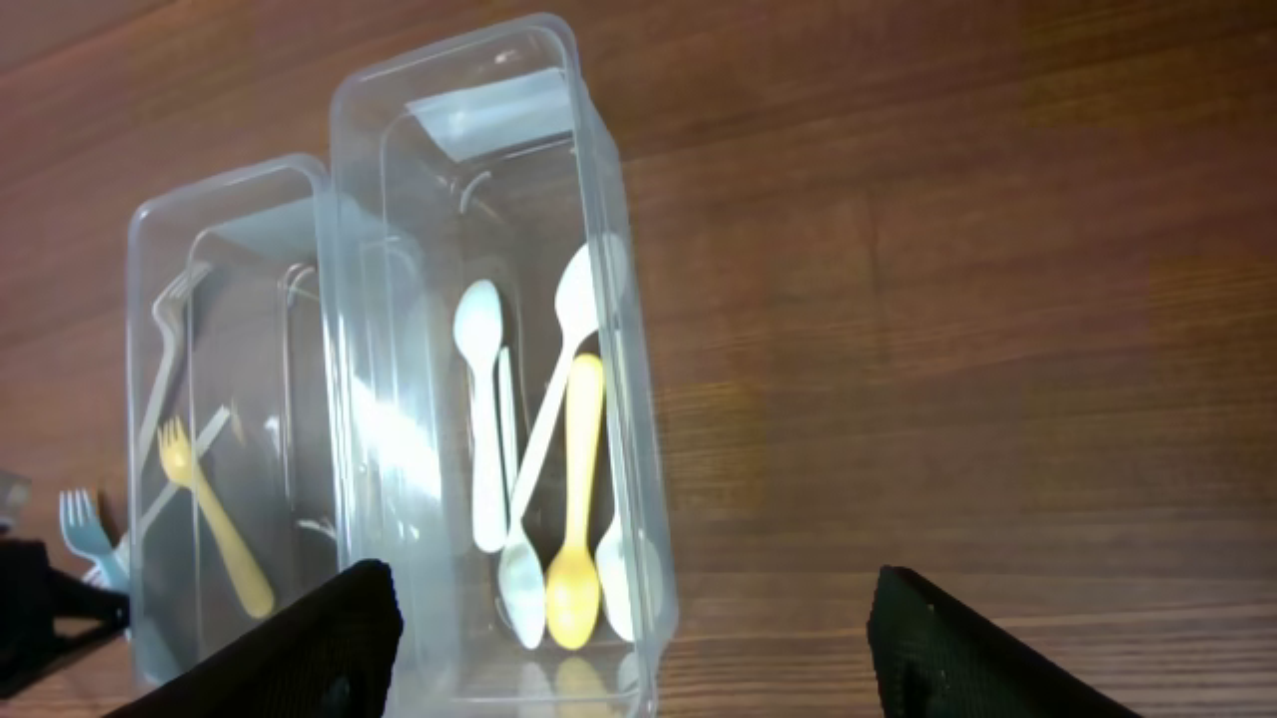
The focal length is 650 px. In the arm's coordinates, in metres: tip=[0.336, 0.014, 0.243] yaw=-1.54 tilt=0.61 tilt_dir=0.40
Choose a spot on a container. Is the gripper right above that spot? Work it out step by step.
Container: at (475, 166)
Spot straight below the gripper: (753, 487)
Gap right in the image ~ -0.166 m
Gap up in the image ~ 0.193 m
Image right, in the arm's axes = (cos(yaw), sin(yaw)) = (cos(-1.54), sin(-1.54)) = (0.031, -1.000)
Image up, in the arm's axes = (-sin(yaw), cos(yaw)) = (1.000, 0.031)
Move = gap right * image right + gap up * image up = -0.166 * (0.031, -1.000) + 0.193 * (1.000, 0.031) = (0.188, 0.172) m
New position = tip + move = (0.336, 0.014) + (0.188, 0.172) = (0.524, 0.186) m
Distance to move = sqrt(0.188**2 + 0.172**2) = 0.255 m
Lined up (within 0.02 m)? 0.255 >= 0.02, so no
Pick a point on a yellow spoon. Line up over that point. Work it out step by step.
Yellow spoon: at (573, 577)
Spot straight below the gripper: (753, 487)
Gap right in the image ~ -0.096 m
Gap up in the image ~ -0.049 m
Image right, in the arm's axes = (cos(yaw), sin(yaw)) = (cos(-1.54), sin(-1.54)) = (0.031, -1.000)
Image up, in the arm's axes = (-sin(yaw), cos(yaw)) = (1.000, 0.031)
Move = gap right * image right + gap up * image up = -0.096 * (0.031, -1.000) + (-0.049) * (1.000, 0.031) = (-0.052, 0.094) m
New position = tip + move = (0.336, 0.014) + (-0.052, 0.094) = (0.284, 0.108) m
Distance to move = sqrt((-0.052)**2 + 0.094**2) = 0.107 m
Lined up before the move (within 0.02 m)? 0.107 >= 0.02, so no
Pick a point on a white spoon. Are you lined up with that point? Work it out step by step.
White spoon: at (475, 326)
Spot straight below the gripper: (753, 487)
Gap right in the image ~ -0.160 m
Gap up in the image ~ 0.091 m
Image right, in the arm's axes = (cos(yaw), sin(yaw)) = (cos(-1.54), sin(-1.54)) = (0.031, -1.000)
Image up, in the arm's axes = (-sin(yaw), cos(yaw)) = (1.000, 0.031)
Move = gap right * image right + gap up * image up = -0.160 * (0.031, -1.000) + 0.091 * (1.000, 0.031) = (0.086, 0.163) m
New position = tip + move = (0.336, 0.014) + (0.086, 0.163) = (0.422, 0.177) m
Distance to move = sqrt(0.086**2 + 0.163**2) = 0.184 m
Lined up (within 0.02 m)? 0.184 >= 0.02, so no
